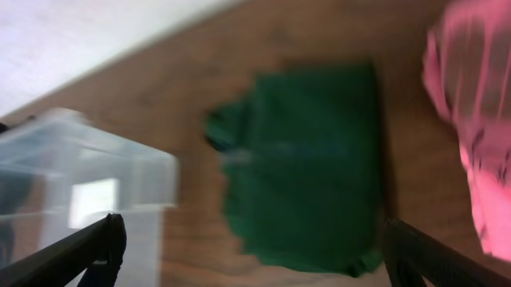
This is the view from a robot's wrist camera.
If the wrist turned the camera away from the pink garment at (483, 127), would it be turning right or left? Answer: left
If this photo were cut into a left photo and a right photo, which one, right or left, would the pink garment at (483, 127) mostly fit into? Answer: right
